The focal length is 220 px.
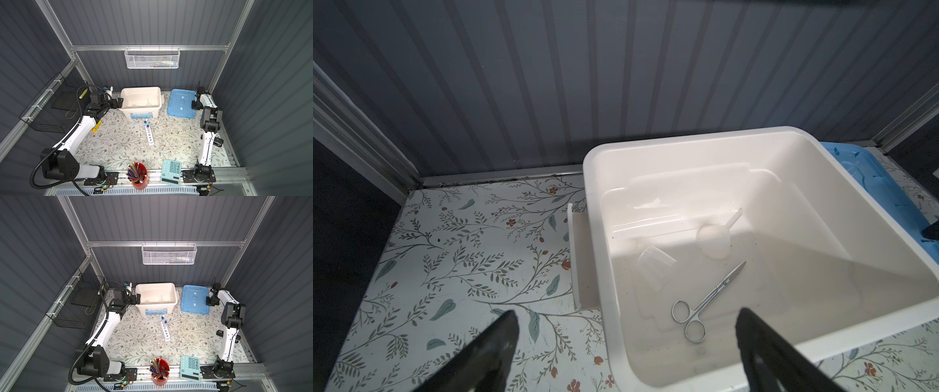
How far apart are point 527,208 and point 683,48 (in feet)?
1.221

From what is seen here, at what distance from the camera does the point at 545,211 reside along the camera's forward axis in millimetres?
410

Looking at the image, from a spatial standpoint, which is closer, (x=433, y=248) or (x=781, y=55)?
(x=433, y=248)

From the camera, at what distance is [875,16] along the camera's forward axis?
36.8 centimetres

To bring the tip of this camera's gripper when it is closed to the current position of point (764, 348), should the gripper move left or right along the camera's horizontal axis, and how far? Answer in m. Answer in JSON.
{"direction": "right", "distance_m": 0.048}

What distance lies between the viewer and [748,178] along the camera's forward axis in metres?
0.371

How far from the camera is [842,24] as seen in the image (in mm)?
369

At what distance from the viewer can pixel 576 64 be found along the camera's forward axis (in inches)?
13.52

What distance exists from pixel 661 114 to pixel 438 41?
1.181 feet

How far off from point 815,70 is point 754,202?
0.276m

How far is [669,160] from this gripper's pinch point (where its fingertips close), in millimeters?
237

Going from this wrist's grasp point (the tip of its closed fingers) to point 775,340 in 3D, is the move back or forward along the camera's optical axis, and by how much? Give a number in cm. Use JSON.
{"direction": "back", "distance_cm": 2.1}

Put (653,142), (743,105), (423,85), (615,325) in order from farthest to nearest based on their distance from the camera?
(743,105) > (423,85) > (653,142) > (615,325)

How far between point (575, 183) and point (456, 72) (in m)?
0.241

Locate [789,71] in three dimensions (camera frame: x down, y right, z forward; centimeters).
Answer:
(-22.3, 31.3, 41.9)

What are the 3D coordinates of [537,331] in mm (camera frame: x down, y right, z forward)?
(176, -123, 305)

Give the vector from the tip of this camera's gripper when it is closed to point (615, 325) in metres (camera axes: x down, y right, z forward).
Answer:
(0.039, -0.008, 0.069)

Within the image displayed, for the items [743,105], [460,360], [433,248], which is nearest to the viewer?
[460,360]

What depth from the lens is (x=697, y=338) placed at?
12.32 inches

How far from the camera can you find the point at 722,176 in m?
0.354

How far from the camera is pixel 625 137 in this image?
47.3cm

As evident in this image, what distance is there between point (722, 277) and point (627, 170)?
231mm

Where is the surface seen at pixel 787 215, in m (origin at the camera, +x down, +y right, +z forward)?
(0.028, 0.254, 0.345)

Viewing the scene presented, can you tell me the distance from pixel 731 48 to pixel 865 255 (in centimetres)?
33.2

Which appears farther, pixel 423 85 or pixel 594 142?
pixel 594 142

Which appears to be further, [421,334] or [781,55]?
[781,55]

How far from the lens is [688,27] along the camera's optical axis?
332 mm
